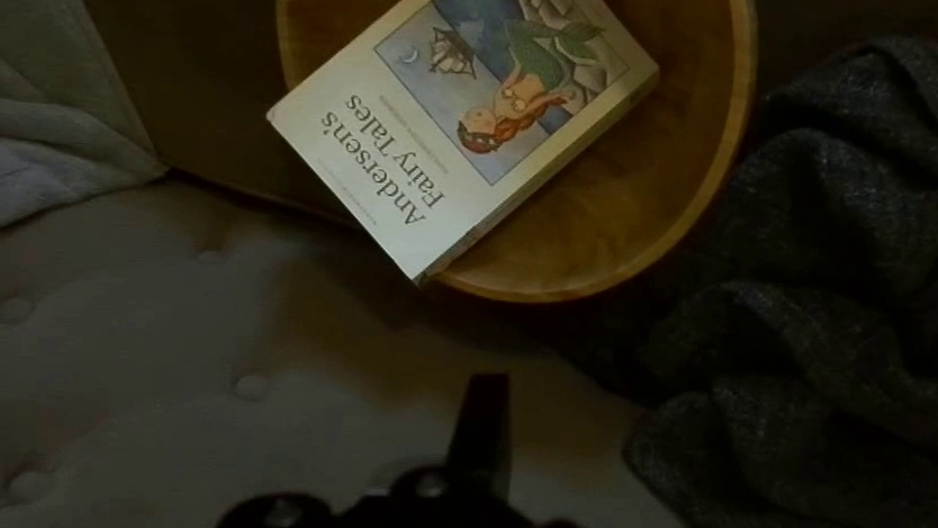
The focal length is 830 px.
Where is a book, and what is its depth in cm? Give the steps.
Location: (499, 68)
Edge pixels: (396, 4), (544, 181)
Size in the image = √((544 - 396)² + (181 - 4)²) = 231 px
Real size ≈ 12.9 cm
Depth = focal length · real size / size in the image = 830 · 12.9 / 231 = 46.4 cm
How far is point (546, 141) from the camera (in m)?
0.477
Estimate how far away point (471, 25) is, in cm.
47.1
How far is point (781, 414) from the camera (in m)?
0.484
